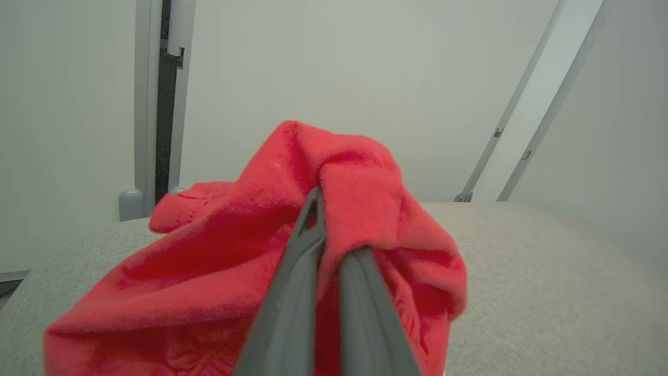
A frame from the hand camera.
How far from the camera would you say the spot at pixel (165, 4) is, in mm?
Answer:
380 millimeters
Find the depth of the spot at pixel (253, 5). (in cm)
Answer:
43.9 centimeters
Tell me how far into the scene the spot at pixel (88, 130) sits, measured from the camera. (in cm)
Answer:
40.2 centimeters
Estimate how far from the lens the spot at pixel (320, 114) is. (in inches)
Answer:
24.4 inches
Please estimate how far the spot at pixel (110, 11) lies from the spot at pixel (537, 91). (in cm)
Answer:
115.6 centimeters
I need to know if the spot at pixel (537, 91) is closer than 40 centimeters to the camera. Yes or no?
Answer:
no
